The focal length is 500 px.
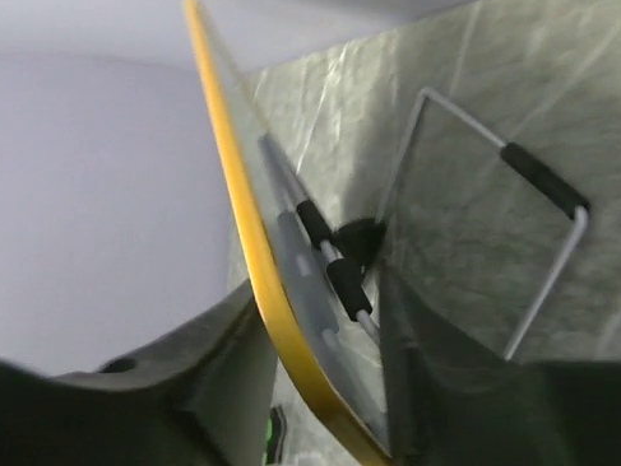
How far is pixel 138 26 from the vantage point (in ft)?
1.598

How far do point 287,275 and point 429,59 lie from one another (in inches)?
9.64

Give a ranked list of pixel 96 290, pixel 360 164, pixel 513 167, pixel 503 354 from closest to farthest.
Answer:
pixel 513 167 < pixel 503 354 < pixel 360 164 < pixel 96 290

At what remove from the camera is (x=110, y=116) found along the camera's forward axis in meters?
0.817

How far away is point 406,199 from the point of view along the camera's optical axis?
0.342 m

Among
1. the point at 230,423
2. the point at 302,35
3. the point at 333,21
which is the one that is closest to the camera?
the point at 230,423

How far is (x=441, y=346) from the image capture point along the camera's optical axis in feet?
0.271

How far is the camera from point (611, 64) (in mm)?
191

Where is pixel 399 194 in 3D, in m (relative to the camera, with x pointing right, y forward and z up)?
(0.063, 0.349, 0.027)

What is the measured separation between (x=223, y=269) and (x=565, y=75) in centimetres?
77.9

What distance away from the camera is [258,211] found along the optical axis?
0.404 feet

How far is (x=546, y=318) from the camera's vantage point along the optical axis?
0.228 meters

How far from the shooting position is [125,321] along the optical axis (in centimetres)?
89.6

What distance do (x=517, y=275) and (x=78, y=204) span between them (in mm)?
757

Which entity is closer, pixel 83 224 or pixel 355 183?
pixel 355 183

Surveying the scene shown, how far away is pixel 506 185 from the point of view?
0.249 m

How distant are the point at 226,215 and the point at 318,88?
46.3cm

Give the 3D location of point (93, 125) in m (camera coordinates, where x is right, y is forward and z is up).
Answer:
(-0.343, 0.813, 0.171)

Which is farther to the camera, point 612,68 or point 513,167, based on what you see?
point 513,167

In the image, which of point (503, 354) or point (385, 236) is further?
point (385, 236)

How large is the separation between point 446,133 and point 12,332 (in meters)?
0.811

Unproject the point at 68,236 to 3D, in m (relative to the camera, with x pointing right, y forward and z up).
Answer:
(-0.389, 0.836, -0.004)

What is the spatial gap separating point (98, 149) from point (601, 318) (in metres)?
0.792
